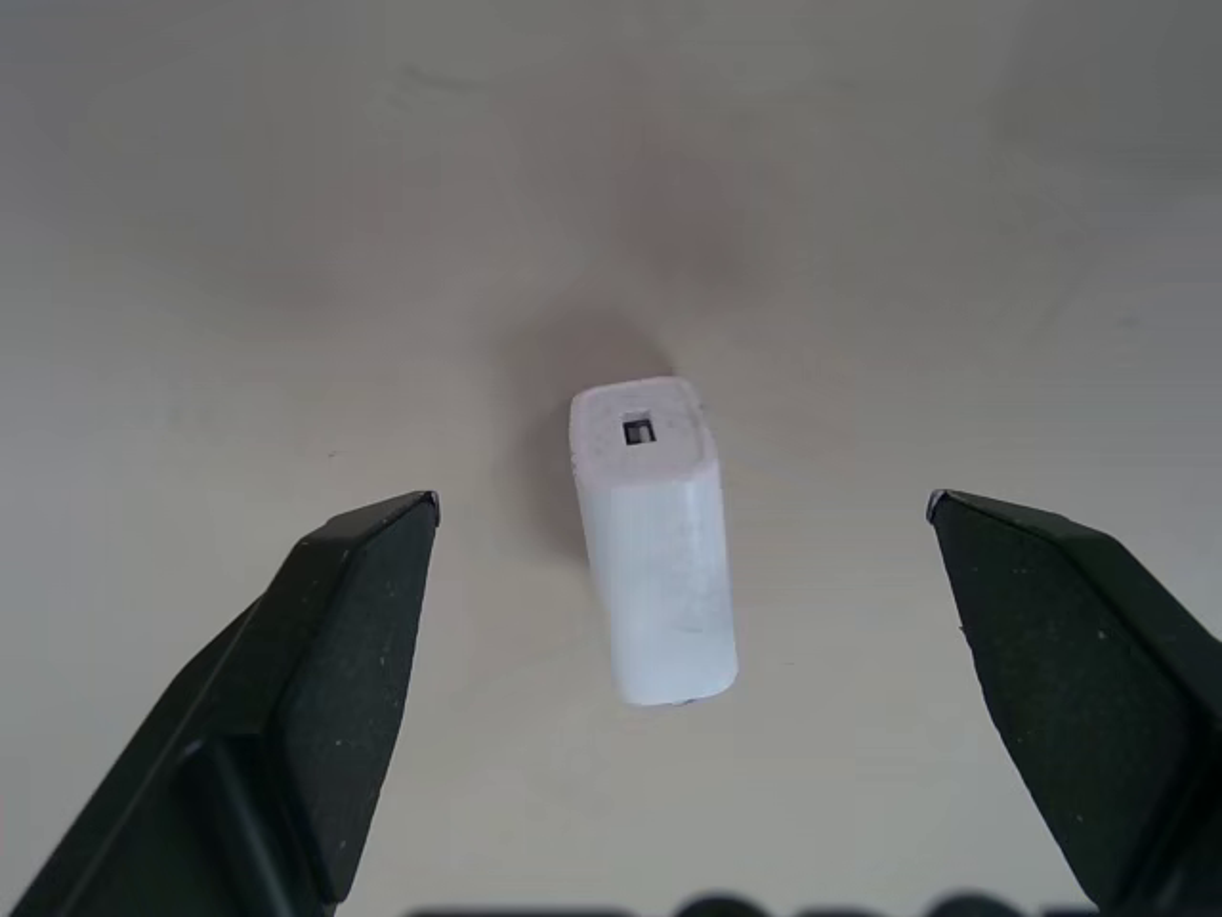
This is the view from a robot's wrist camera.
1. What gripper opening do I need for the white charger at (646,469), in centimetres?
2.3 centimetres
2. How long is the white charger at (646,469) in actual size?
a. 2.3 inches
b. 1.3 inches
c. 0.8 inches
a.
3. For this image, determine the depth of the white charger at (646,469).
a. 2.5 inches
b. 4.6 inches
b.
